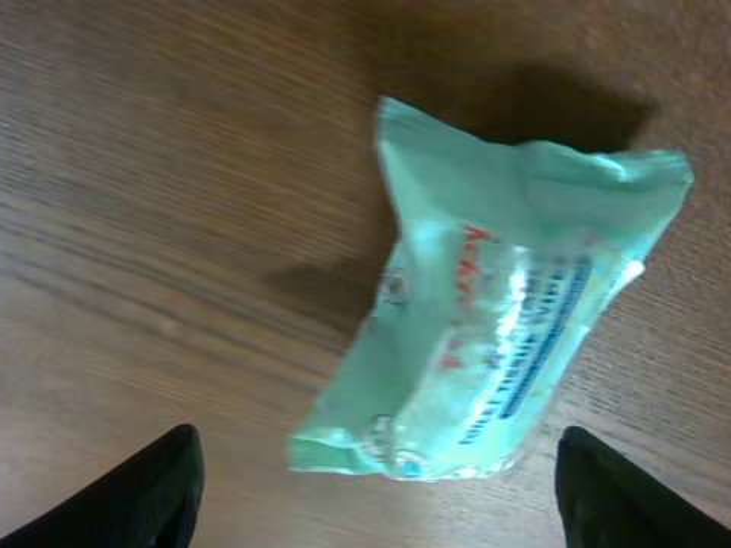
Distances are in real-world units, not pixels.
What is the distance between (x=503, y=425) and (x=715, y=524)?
0.069m

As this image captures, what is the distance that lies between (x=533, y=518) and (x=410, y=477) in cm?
11.1

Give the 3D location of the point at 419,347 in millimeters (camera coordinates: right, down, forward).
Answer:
(14, 19, 127)

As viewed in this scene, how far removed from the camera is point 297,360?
0.586 ft

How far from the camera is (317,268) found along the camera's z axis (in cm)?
16.1

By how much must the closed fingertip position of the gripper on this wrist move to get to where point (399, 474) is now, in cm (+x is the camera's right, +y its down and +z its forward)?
(0.8, 2.0, 4.1)

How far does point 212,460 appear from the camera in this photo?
0.204 metres

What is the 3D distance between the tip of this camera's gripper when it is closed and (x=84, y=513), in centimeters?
4.9

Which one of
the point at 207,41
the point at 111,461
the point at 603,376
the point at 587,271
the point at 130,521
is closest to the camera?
the point at 130,521

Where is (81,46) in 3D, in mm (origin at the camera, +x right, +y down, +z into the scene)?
(-77, -61, 133)

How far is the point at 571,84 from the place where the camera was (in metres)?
0.132

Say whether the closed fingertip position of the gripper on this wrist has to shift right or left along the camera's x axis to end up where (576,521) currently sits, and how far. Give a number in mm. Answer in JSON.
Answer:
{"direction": "right", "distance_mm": 35}

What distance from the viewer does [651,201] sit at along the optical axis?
0.117 m

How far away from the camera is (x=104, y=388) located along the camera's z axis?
0.188m

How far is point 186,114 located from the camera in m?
0.141

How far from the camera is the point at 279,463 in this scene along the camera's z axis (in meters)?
0.203

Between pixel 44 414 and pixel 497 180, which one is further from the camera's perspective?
pixel 44 414

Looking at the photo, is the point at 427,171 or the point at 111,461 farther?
the point at 111,461

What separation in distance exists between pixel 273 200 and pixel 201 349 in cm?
6.4

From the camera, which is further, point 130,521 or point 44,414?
point 44,414

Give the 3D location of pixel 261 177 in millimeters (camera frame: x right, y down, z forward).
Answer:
(-31, -29, 148)

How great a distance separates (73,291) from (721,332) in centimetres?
22.2

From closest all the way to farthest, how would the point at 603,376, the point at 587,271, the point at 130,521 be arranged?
the point at 130,521 < the point at 587,271 < the point at 603,376

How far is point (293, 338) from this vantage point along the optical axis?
0.174 m

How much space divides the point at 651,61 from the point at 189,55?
0.405ft

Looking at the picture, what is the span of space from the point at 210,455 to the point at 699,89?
21.0cm

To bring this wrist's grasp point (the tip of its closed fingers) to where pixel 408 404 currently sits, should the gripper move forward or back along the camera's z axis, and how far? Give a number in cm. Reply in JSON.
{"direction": "forward", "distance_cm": 3.3}
